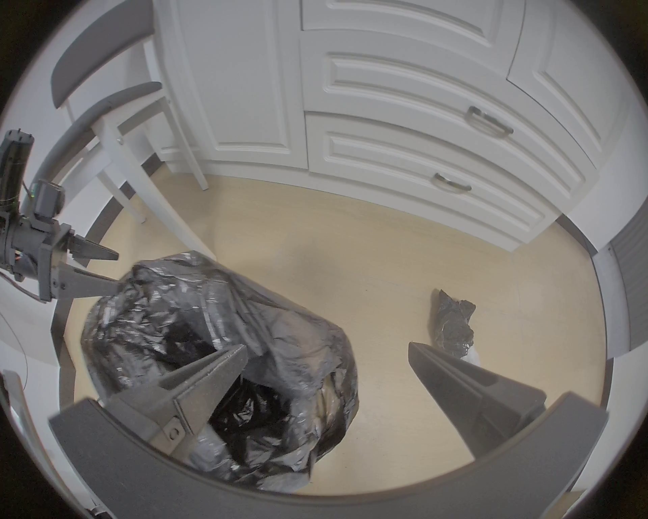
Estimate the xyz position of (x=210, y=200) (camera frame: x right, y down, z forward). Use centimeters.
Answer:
(-42.0, -22.1, 56.3)

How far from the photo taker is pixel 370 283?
423 mm

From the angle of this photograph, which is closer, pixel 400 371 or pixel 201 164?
pixel 400 371

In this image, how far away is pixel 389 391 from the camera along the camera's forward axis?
30.6cm

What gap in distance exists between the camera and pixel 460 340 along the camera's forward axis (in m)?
0.279

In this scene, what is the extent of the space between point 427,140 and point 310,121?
10.94 inches

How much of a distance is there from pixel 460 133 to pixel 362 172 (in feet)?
0.860

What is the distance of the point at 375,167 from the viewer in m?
0.427

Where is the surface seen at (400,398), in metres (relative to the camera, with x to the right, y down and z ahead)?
(0.163, 0.295, 0.297)

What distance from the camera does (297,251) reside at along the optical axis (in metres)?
0.464

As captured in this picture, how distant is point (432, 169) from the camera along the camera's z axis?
369mm

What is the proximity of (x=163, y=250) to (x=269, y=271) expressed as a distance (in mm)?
405

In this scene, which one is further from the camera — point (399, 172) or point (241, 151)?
point (241, 151)

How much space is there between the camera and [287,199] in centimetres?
55.7

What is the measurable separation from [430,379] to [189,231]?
0.458 meters

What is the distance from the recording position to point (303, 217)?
1.700ft

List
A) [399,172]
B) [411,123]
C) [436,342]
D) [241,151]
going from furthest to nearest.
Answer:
1. [241,151]
2. [399,172]
3. [436,342]
4. [411,123]

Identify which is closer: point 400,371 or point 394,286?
point 400,371

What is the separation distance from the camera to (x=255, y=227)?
1.650 feet

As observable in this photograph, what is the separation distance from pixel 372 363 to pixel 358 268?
0.226 metres

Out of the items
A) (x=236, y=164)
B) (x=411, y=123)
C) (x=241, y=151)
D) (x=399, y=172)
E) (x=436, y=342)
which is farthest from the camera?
(x=236, y=164)

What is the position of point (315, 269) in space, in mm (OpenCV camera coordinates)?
(-20, 22, 441)

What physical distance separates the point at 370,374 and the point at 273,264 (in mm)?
347
